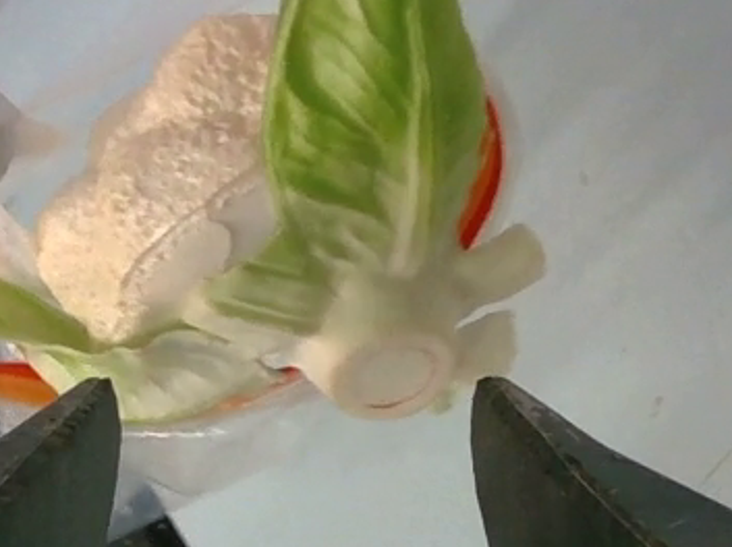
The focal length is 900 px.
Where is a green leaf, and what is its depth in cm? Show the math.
Pixel: (372, 88)
Edges: (276, 42), (479, 75)
Span in pixels = √((479 - 276)² + (75 - 42)²) = 206 px
Real span ≈ 3.9 cm
Depth = focal length × real span / span in pixels = 900 × 3.9 / 206 = 17.0 cm
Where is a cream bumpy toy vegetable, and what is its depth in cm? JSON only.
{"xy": [249, 253], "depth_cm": 18.1}
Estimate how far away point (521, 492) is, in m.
0.114
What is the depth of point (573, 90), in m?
0.407
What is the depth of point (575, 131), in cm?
39.6
